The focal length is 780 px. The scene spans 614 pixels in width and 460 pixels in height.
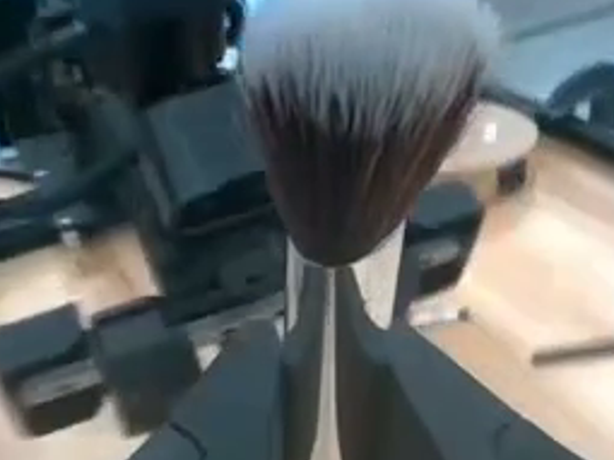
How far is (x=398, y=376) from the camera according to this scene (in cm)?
8.7

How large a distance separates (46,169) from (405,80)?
2.212ft

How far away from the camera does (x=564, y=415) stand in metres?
0.43

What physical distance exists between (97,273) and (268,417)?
0.54 m

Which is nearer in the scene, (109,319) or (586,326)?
(109,319)

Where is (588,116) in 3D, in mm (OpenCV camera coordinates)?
(251, -102, 726)

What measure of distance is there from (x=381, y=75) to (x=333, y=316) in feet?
0.10

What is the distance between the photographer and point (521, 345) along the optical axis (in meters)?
0.48

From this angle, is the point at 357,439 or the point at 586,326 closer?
the point at 357,439

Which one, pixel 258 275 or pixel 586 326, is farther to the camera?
pixel 586 326

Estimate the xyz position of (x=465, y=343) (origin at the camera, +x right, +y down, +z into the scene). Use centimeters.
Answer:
(9.5, 6.9, 48.6)

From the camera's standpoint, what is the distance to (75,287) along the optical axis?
0.58 m

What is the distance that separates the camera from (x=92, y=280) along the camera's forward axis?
58.3cm

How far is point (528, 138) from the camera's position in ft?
2.10

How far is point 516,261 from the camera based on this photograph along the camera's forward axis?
0.55m

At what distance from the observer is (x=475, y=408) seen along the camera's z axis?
8.0 centimetres

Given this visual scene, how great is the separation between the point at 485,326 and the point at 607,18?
3.36m
